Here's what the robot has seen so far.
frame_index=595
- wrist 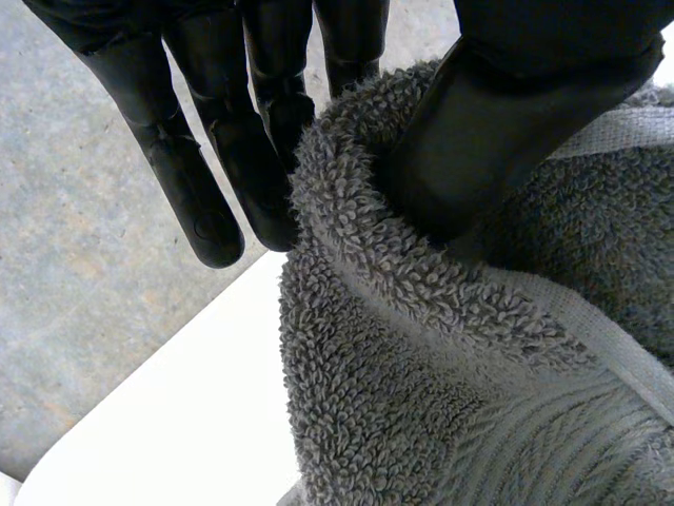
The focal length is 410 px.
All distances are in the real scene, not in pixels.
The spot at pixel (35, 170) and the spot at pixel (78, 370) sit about 0.264 m from each other.
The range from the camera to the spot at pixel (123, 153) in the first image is 0.522 m.
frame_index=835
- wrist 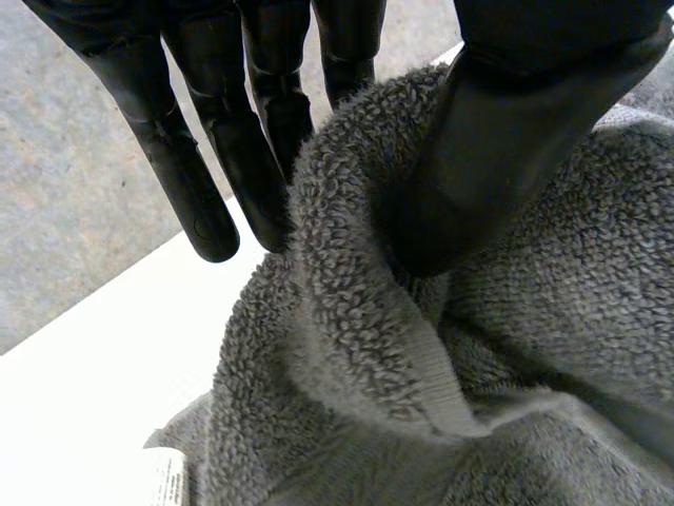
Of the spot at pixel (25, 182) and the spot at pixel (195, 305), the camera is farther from the spot at pixel (25, 182).
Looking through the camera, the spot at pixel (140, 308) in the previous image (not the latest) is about 0.569 m away.
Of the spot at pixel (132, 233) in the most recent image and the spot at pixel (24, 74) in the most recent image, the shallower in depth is the spot at pixel (24, 74) in the most recent image.
